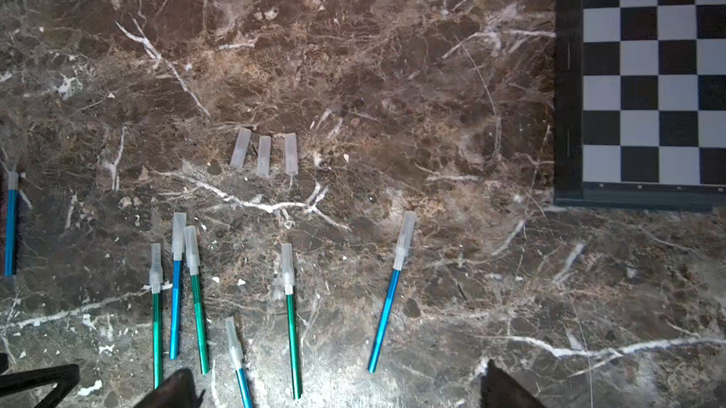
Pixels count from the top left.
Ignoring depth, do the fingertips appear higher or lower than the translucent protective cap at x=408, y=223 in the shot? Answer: Lower
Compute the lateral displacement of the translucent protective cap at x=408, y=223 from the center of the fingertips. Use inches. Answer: 3 to the right
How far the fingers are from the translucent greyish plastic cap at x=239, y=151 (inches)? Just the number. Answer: 10
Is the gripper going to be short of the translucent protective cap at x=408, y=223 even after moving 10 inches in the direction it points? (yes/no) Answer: No
